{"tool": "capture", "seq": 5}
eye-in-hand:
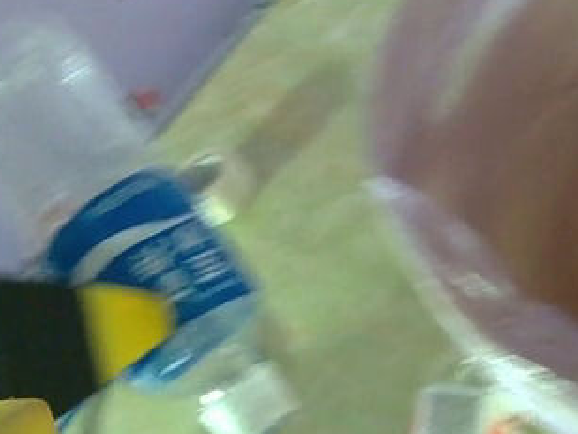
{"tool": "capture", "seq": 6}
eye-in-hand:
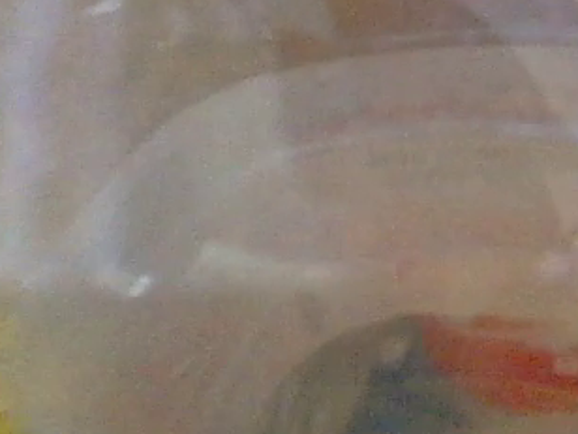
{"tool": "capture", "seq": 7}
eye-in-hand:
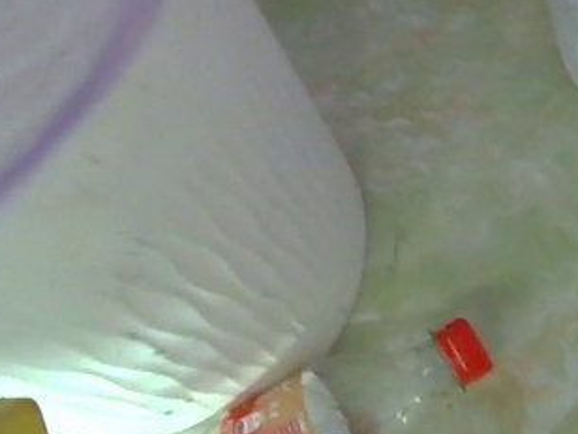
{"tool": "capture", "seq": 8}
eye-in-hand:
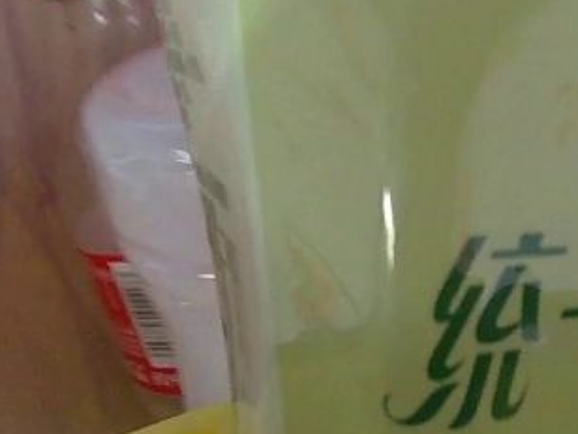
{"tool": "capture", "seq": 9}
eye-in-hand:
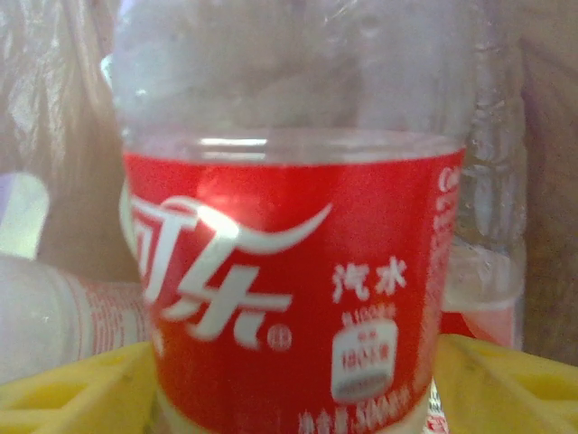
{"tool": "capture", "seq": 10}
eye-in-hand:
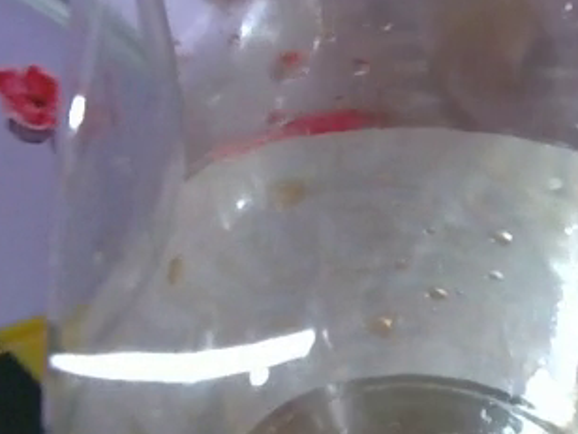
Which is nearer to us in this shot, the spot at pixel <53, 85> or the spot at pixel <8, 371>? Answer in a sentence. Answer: I'd say the spot at pixel <8, 371>.
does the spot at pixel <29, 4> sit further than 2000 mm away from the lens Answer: no
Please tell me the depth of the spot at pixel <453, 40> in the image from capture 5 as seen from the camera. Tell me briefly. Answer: Around 270 mm.
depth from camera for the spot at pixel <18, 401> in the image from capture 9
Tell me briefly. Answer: Roughly 66 mm.
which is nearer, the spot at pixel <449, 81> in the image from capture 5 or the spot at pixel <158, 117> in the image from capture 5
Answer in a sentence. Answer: The closer one is the spot at pixel <449, 81> in the image from capture 5.
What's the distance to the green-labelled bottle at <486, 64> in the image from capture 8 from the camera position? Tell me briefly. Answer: 52 mm from the camera.
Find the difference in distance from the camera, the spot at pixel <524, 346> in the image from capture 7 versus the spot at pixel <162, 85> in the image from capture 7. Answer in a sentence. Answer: It's 143 mm farther away.
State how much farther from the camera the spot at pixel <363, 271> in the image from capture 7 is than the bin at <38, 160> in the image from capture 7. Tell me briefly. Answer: Something like 224 mm.
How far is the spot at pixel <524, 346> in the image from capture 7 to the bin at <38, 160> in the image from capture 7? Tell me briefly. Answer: Roughly 264 mm.
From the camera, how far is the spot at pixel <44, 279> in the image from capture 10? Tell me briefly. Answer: Depth: 910 mm.
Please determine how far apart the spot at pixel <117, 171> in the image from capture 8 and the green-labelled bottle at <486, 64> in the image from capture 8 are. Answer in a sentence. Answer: It's about 90 mm.
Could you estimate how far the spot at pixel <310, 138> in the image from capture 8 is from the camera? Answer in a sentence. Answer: It's about 54 mm away.
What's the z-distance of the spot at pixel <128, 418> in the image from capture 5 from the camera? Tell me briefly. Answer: Roughly 619 mm from the viewpoint.
